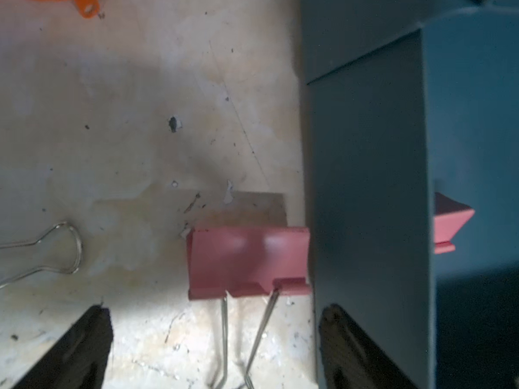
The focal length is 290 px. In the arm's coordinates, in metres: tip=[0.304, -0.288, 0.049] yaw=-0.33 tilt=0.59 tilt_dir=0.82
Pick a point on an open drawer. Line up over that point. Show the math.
Open drawer: at (367, 171)
Where the gripper would land: (209, 295)
Gap right in the image ≈ 0.052 m
Gap up in the image ≈ 0.044 m
Image right, in the arm's axes = (cos(yaw), sin(yaw)) = (cos(-0.33), sin(-0.33)) = (0.946, -0.324)
Image up, in the arm's axes = (-sin(yaw), cos(yaw)) = (0.324, 0.946)
Move = gap right * image right + gap up * image up = 0.052 * (0.946, -0.324) + 0.044 * (0.324, 0.946) = (0.063, 0.025) m
Goal = tip + move = (0.304, -0.288) + (0.063, 0.025) = (0.367, -0.263) m
Distance to move = sqrt(0.063^2 + 0.025^2) = 0.068 m
Lined up already (within 0.02 m)? 0.068 >= 0.02, so no
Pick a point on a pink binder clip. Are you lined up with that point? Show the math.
Pink binder clip: at (248, 262)
Where the gripper would land: (209, 295)
Gap right in the image ≈ 0.015 m
Gap up in the image ≈ 0.012 m
Image right, in the arm's axes = (cos(yaw), sin(yaw)) = (cos(-0.33), sin(-0.33)) = (0.946, -0.324)
Image up, in the arm's axes = (-sin(yaw), cos(yaw)) = (0.324, 0.946)
Move = gap right * image right + gap up * image up = 0.015 * (0.946, -0.324) + 0.012 * (0.324, 0.946) = (0.018, 0.006) m
Goal = tip + move = (0.304, -0.288) + (0.018, 0.006) = (0.322, -0.282) m
Distance to move = sqrt(0.018^2 + 0.006^2) = 0.019 m
Lined up (within 0.02 m)? 0.019 < 0.02, so yes
